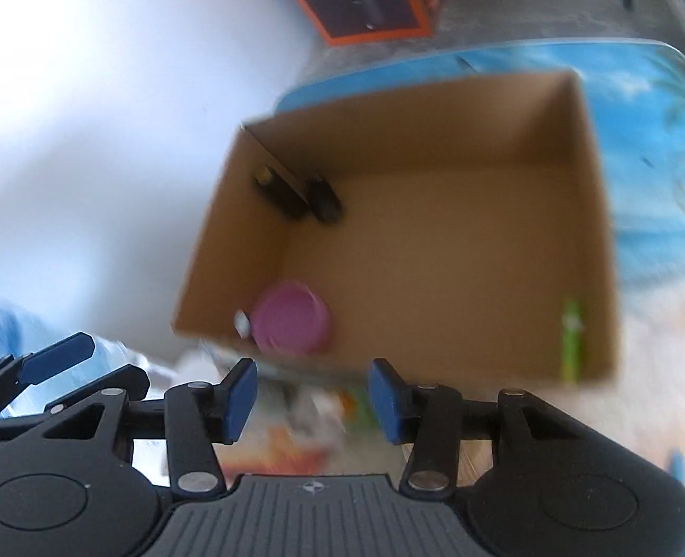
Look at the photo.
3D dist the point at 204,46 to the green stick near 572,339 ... 1.072 metres
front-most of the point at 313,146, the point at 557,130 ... The point at 557,130
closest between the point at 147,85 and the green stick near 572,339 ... The green stick near 572,339
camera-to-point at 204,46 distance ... 0.890 metres
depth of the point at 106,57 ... 0.663 metres
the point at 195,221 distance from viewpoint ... 0.983 metres
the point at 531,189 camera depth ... 0.307 metres
